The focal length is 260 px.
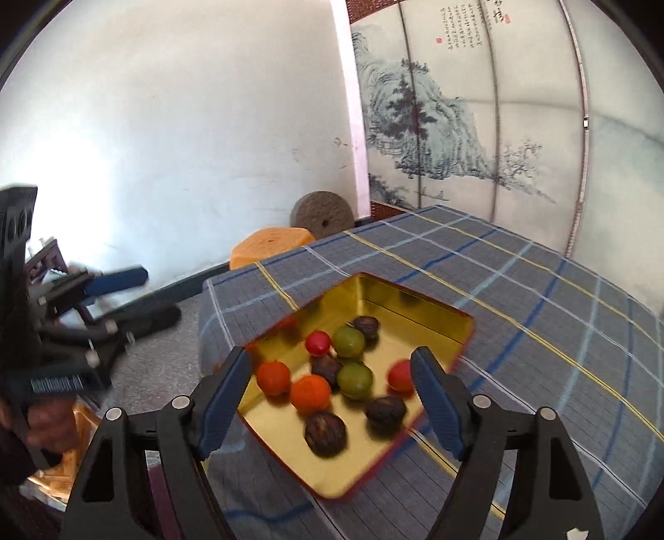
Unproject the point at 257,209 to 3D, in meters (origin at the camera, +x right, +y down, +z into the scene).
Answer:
(-0.480, -0.480, 1.581)

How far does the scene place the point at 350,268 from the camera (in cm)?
46.0

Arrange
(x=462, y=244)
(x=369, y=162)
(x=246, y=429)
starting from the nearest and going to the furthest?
(x=246, y=429) < (x=462, y=244) < (x=369, y=162)

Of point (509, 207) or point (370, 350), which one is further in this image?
point (509, 207)

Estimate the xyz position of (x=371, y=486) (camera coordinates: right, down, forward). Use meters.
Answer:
(0.034, 0.171, 0.162)

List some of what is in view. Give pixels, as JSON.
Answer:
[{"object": "tray", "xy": [415, 290]}]

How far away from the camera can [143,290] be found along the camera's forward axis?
1393 millimetres

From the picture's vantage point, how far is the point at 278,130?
1.399m

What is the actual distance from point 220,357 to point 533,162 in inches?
45.44

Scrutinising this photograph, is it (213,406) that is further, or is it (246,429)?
(246,429)

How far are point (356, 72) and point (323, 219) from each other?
111.4 cm

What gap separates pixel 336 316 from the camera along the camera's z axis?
34.7cm

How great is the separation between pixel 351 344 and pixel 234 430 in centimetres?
16.1

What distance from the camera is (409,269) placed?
1.427ft

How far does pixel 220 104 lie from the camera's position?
114.4 cm

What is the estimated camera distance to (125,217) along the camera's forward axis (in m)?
1.152

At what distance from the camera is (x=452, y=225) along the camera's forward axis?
1.925ft

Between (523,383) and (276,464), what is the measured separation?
0.903ft
